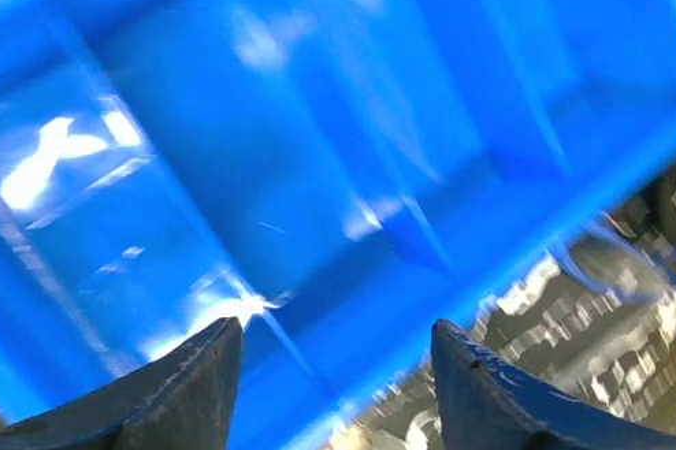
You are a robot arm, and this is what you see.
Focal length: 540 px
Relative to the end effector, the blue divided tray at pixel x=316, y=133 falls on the left.
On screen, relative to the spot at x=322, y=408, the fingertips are higher.
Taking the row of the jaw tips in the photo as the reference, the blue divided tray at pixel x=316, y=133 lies above it.
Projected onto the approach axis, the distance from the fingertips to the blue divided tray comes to 14.9 centimeters.
